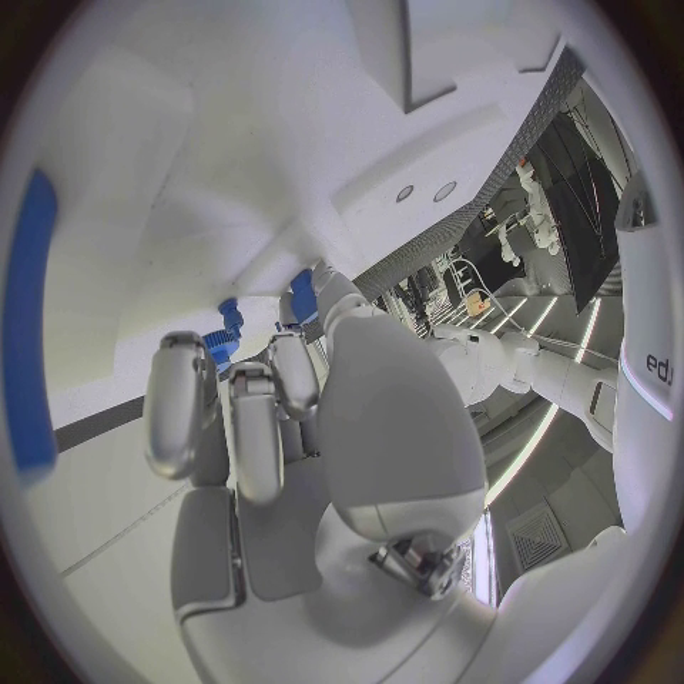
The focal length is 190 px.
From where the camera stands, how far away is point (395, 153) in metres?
0.07

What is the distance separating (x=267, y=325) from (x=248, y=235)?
144 mm

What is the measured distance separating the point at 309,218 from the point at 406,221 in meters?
0.10

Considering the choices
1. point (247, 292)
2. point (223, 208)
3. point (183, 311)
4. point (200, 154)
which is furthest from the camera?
point (247, 292)

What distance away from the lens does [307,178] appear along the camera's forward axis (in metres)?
0.07

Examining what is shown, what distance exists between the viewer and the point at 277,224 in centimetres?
8.2

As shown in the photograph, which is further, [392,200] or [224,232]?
[392,200]

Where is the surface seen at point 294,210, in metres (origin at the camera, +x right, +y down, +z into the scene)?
(-0.019, -0.048, 0.080)

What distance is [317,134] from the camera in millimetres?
49

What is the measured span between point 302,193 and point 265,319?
0.14 meters

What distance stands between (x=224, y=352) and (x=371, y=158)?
16.2 centimetres

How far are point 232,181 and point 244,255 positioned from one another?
4.1 cm

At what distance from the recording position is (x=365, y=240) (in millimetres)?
143

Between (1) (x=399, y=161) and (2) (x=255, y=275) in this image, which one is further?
(2) (x=255, y=275)

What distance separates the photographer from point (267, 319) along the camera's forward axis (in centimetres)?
19.7

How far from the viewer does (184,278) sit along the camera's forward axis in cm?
7.2

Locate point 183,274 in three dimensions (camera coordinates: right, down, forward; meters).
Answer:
(-0.069, -0.024, 0.069)

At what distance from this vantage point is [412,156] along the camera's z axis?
73 mm

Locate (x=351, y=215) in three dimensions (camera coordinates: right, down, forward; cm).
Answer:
(0.9, -5.8, 10.1)

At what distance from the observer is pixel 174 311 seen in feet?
0.28

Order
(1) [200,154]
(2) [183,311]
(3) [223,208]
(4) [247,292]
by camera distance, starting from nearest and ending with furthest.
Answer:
(1) [200,154] → (3) [223,208] → (2) [183,311] → (4) [247,292]

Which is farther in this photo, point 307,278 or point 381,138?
point 307,278

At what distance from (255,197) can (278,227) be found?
0.02 m
